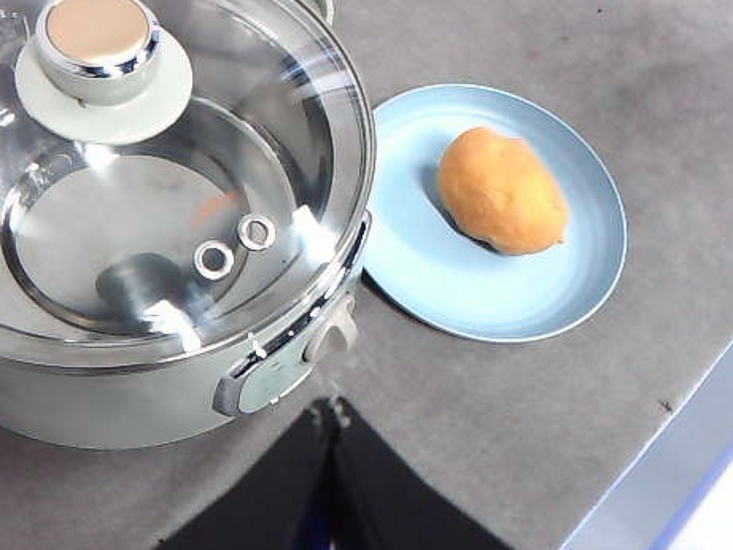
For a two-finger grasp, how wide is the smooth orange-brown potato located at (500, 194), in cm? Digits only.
8.9
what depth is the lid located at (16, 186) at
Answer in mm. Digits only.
392
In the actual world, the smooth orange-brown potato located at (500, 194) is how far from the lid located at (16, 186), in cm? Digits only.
28.1
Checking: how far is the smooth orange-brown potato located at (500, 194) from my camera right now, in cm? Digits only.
44.9
